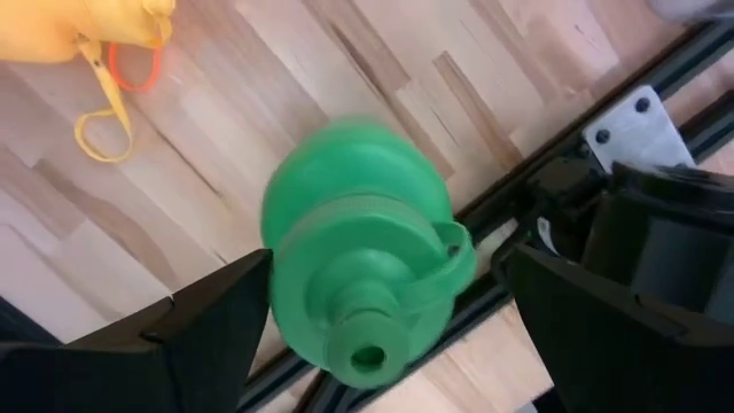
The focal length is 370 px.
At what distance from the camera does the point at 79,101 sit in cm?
24.3

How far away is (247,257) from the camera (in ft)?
0.320

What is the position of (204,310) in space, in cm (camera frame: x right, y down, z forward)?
(-3.0, 1.9, 6.9)

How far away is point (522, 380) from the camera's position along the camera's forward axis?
1.059ft

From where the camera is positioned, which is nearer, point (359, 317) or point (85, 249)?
point (359, 317)

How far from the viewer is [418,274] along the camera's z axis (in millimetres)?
103

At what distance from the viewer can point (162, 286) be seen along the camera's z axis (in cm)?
28.4

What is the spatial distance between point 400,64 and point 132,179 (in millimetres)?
201

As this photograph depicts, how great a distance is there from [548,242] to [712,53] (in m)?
0.152

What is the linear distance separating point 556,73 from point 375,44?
12.4 cm

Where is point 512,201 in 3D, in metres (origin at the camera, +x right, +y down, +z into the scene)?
(0.099, -0.003, 0.251)

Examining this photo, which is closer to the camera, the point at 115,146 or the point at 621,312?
the point at 621,312

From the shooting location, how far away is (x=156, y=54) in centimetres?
23.7

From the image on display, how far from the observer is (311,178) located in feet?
0.433

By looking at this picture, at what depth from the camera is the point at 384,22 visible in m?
0.238

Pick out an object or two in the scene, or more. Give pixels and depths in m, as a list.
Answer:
- black frame rail (539,172): 0.228 m
- upright green bottle (357,270): 0.097 m

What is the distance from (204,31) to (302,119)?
0.265 feet

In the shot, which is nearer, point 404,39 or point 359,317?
point 359,317
